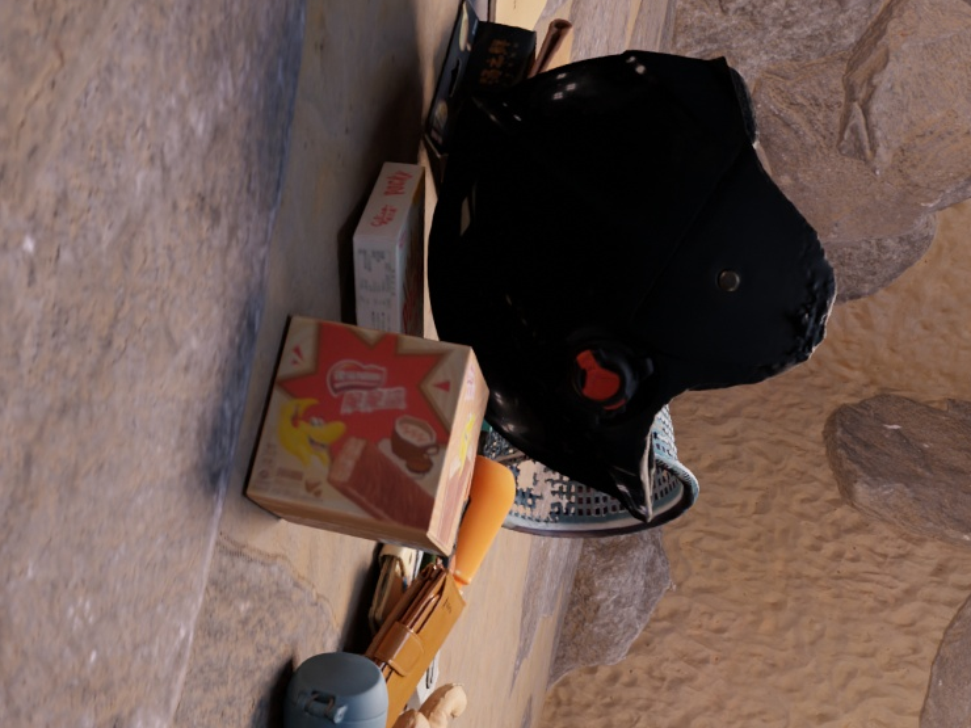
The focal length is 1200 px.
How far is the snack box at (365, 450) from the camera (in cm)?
60.4
